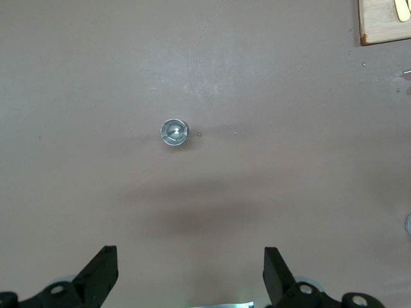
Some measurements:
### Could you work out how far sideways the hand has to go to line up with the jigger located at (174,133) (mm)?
52 millimeters to the left

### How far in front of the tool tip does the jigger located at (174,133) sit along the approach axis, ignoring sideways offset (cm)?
30.4 centimeters

